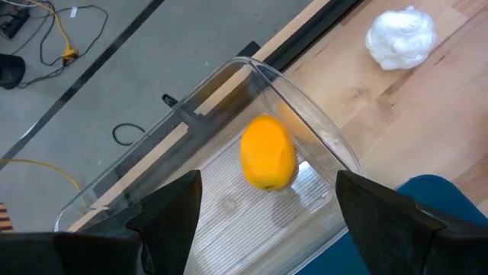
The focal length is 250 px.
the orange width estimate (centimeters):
5
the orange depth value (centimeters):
23
